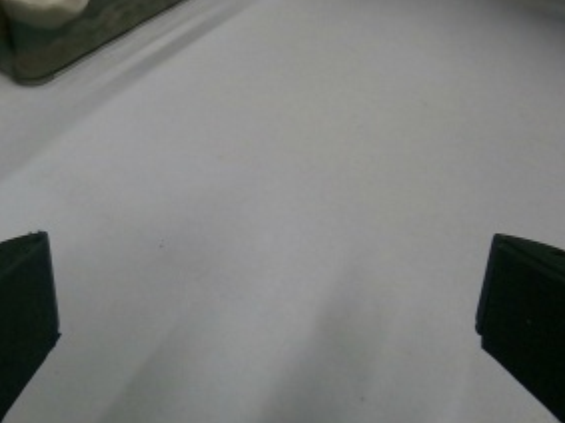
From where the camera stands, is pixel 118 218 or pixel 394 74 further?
pixel 394 74

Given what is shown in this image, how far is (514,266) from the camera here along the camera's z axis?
0.260 feet

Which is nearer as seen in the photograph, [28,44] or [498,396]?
[498,396]

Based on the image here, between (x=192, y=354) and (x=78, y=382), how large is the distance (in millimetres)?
33

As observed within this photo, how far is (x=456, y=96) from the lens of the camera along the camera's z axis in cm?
25.4

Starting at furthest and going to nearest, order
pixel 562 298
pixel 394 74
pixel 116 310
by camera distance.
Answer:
pixel 394 74 → pixel 116 310 → pixel 562 298

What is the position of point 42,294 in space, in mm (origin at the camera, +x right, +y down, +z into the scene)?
(-44, 15, 74)

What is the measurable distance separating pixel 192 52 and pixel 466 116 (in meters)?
0.15

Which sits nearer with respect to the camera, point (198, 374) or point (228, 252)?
point (198, 374)

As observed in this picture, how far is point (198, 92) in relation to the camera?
20.7cm

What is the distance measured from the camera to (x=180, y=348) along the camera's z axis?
127 mm

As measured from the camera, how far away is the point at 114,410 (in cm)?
11.2

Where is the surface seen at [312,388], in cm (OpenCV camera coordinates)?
(0.8, 5.3, 13.0)

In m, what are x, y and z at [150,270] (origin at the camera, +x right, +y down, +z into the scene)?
(-0.044, 0.020, 0.141)

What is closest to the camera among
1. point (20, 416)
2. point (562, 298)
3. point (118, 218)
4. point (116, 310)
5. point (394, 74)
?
point (562, 298)

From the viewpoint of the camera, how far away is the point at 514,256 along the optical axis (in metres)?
0.08

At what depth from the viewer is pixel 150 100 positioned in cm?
19.6

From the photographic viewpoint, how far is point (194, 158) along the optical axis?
17.9cm

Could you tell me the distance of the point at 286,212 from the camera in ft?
0.56

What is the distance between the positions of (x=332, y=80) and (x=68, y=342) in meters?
0.18

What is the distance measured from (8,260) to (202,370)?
0.07 meters

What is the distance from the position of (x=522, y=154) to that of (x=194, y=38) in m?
0.18

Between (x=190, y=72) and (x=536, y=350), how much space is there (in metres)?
0.19
